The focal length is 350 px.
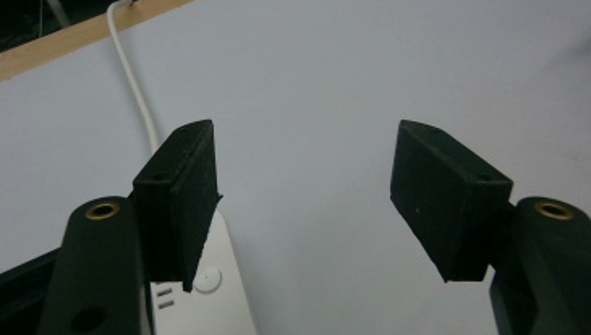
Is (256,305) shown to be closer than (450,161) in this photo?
No

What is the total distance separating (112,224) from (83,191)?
0.727 ft

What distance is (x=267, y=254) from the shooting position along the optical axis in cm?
22.5

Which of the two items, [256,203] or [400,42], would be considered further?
[400,42]

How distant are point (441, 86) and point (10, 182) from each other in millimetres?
371

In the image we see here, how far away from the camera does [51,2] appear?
1217 mm

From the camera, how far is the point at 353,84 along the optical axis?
0.33 meters

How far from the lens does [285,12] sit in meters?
0.43

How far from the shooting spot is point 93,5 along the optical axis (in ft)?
4.99

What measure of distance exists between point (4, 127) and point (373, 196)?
0.32m

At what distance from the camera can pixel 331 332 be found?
0.642ft

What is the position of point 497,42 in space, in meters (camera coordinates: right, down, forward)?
(0.210, -0.130, 0.370)

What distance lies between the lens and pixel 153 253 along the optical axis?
79mm

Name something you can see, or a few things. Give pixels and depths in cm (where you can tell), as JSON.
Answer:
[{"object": "cable", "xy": [135, 81]}, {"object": "power strip", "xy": [208, 308], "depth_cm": 17.4}]

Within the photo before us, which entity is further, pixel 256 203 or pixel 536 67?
pixel 536 67

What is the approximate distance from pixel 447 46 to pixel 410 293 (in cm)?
27.2

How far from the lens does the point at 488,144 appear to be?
281mm

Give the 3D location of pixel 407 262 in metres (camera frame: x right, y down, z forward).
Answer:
(0.068, 0.059, 0.220)
